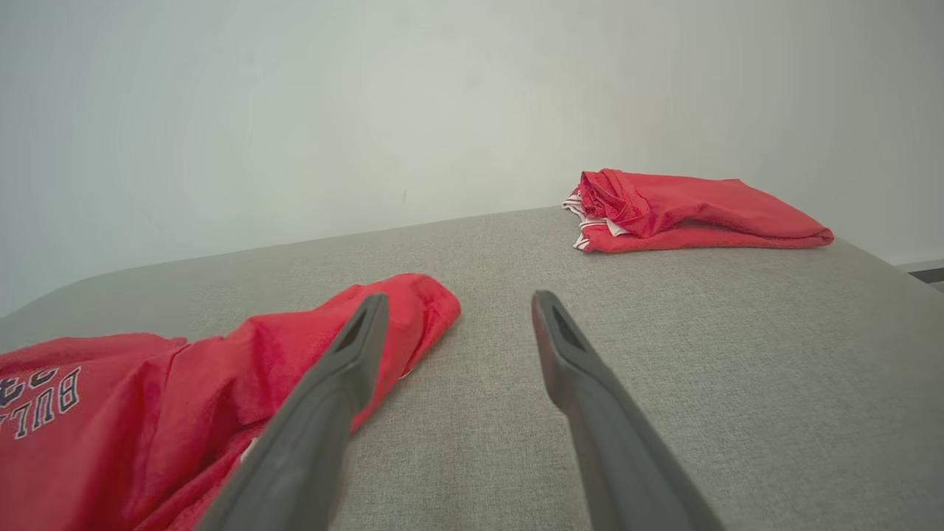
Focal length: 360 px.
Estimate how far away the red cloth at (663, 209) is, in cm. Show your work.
Physical size ≈ 19.7 cm
Endpoints: (584, 211), (789, 206)
Size in pixels = √((789 − 584)² + (211 − 206)²) = 205 px
Depth = focal length × physical size / size in pixels = 360 × 19.7 / 205 = 34.6 cm
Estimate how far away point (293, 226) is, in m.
0.67
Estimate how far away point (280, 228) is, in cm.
66.7
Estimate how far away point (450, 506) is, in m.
0.17
